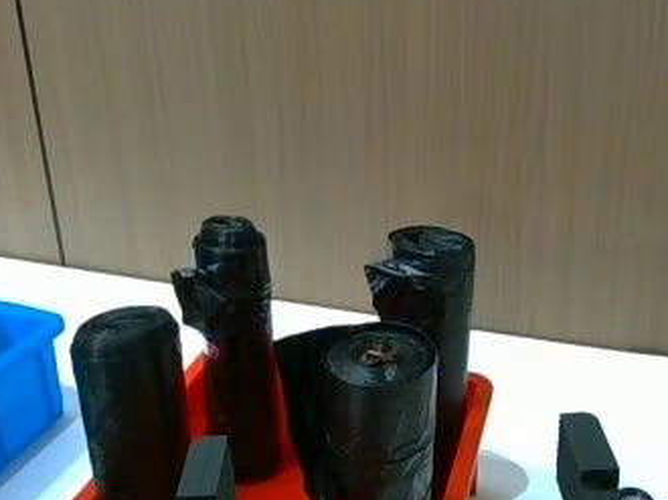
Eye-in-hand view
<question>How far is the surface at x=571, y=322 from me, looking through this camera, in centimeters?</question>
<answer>62.5 cm</answer>
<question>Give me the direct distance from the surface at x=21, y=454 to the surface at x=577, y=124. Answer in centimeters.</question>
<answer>43.6 cm</answer>
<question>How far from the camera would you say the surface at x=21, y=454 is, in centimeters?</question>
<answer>53.0 cm</answer>
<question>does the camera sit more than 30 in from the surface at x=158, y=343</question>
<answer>no</answer>
